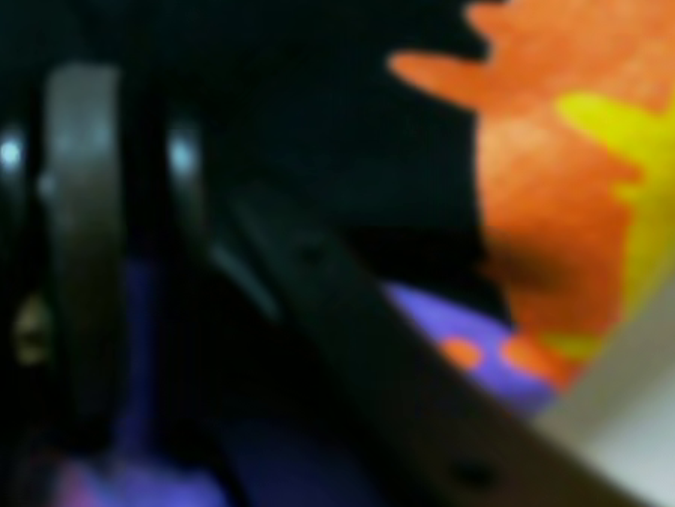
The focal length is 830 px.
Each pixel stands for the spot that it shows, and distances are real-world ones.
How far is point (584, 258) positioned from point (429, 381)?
5.5 cm

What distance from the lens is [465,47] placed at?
12.4 cm

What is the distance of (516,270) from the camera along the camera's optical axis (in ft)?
0.38

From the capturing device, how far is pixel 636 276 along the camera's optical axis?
12.3 cm

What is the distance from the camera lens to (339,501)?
0.07 metres

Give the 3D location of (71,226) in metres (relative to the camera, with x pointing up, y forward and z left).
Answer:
(0.003, 0.091, 0.031)

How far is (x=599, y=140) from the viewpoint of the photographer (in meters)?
0.12

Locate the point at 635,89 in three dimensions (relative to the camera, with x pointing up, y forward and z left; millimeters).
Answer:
(23, 124, -39)

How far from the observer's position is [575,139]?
0.12 meters

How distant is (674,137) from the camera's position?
123 millimetres

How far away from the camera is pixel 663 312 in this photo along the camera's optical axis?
0.14 m

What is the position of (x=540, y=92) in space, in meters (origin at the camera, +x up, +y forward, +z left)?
(0.023, 0.123, -0.027)

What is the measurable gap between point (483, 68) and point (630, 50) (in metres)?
0.02

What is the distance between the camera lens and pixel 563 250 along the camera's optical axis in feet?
0.39
